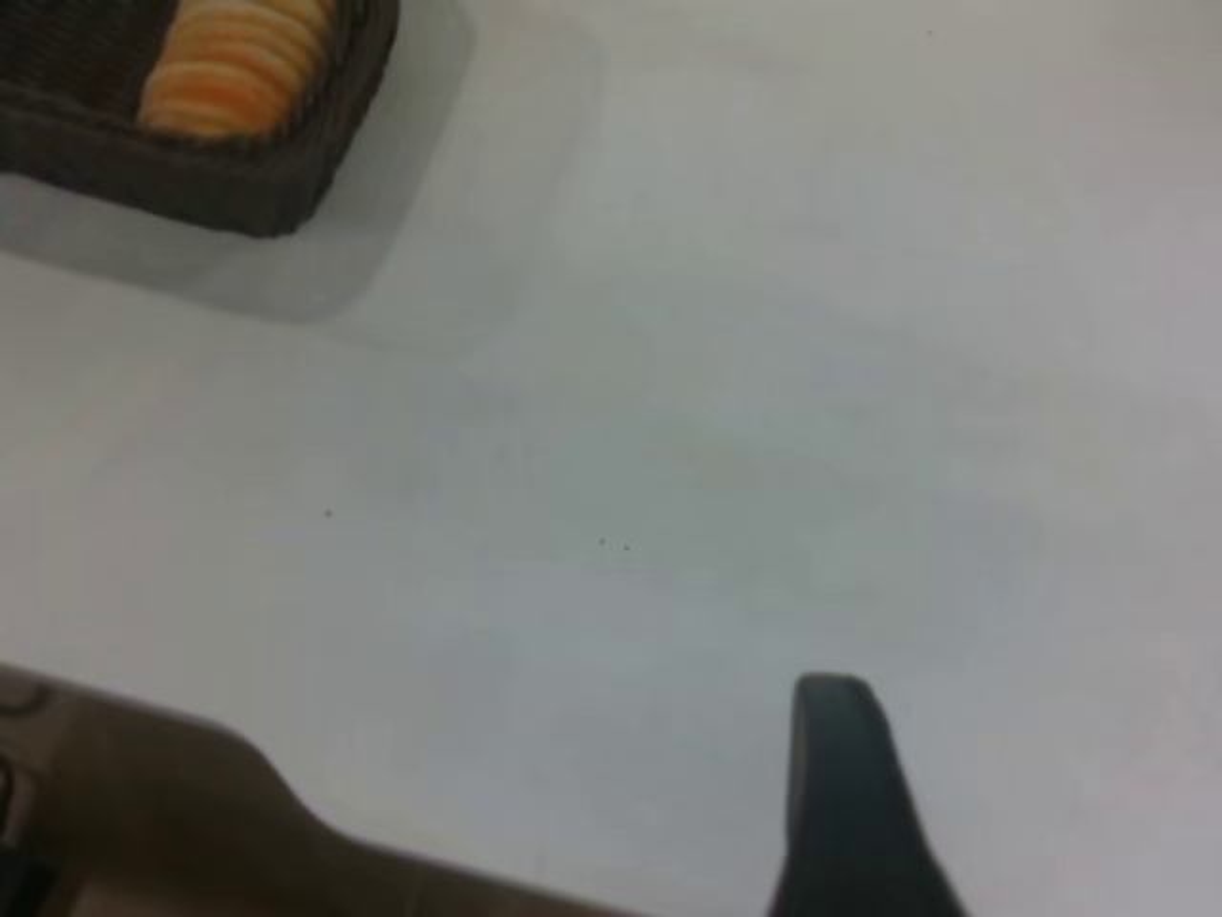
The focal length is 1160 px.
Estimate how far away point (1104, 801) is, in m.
0.42
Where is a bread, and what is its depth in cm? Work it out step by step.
Pixel: (239, 62)
Edge pixels: (153, 68), (319, 68)
Span in the image = 319 - 153 = 166 px
Real span ≈ 6.3 cm
Depth = focal length * real span / span in the image = 1160 * 6.3 / 166 = 44.0 cm
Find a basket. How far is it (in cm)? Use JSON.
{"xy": [79, 58], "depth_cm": 52.7}
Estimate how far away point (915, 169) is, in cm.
54.3
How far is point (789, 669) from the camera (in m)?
0.44
